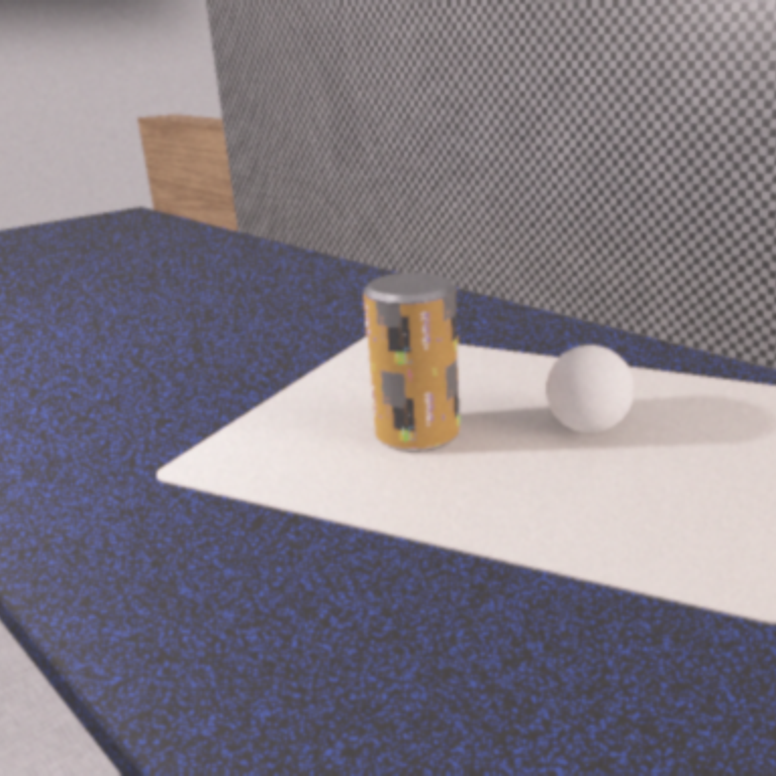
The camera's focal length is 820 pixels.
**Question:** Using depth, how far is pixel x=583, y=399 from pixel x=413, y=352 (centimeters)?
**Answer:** 12.8

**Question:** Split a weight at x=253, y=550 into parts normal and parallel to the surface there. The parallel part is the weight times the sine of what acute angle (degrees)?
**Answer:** 0

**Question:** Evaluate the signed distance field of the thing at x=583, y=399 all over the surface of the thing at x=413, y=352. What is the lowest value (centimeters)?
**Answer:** 6.7

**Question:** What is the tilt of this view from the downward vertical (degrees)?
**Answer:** 67

